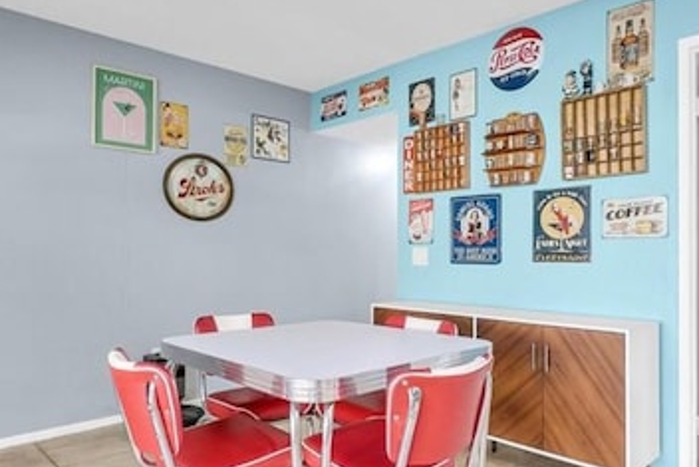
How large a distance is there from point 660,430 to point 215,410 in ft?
7.26

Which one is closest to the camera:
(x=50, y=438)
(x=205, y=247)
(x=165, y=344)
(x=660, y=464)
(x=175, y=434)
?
(x=175, y=434)

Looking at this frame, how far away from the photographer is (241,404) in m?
2.27

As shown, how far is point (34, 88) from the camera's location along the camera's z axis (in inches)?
127

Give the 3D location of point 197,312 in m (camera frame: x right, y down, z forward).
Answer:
(-1.15, 0.61, 3.89)

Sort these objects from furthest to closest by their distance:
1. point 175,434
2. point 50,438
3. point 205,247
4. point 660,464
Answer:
point 205,247, point 50,438, point 660,464, point 175,434

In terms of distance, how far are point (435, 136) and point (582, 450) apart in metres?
2.17

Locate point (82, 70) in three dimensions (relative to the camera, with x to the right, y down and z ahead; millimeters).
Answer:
(-1746, -1051, 3417)

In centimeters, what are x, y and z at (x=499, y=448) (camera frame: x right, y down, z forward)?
(90, 130, 315)

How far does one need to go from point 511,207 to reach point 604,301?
0.78 m

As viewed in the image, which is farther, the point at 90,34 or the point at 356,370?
the point at 90,34

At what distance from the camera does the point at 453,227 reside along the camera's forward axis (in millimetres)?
3636

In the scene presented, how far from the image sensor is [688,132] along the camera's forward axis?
267 cm

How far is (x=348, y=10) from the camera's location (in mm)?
3202

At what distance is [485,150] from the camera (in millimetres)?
3447

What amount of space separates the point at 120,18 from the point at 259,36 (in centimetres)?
86

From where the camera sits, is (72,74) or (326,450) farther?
(72,74)

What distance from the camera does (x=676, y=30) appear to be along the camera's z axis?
8.96ft

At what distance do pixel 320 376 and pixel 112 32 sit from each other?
3.09m

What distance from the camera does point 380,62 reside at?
13.3ft

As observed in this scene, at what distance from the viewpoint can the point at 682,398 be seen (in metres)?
2.63

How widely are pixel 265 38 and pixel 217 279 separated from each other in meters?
1.78

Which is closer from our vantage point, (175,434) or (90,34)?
(175,434)
